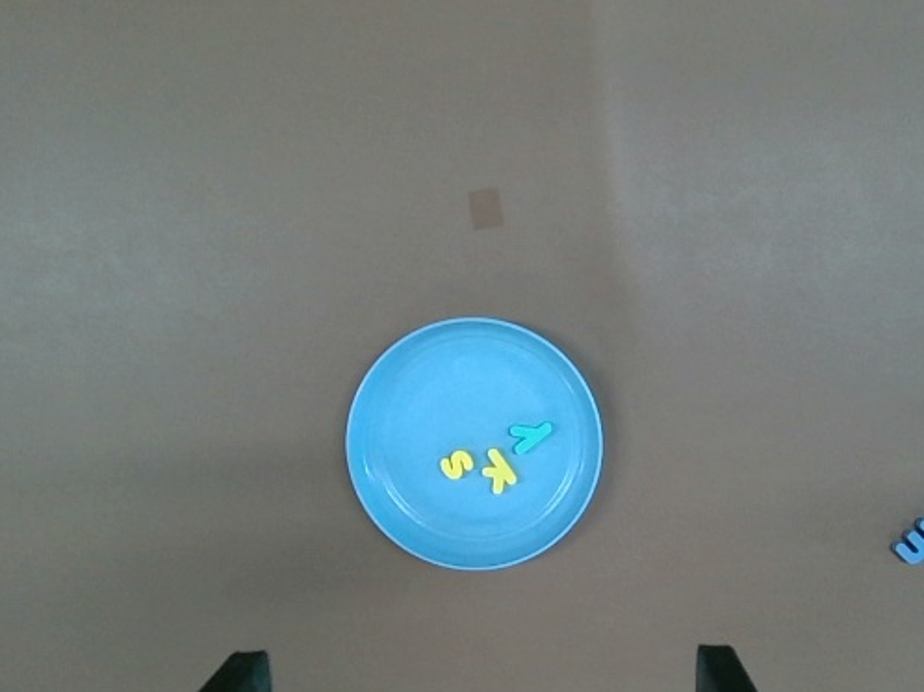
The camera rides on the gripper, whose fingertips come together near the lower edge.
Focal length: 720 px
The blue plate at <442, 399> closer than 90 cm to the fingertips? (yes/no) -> yes
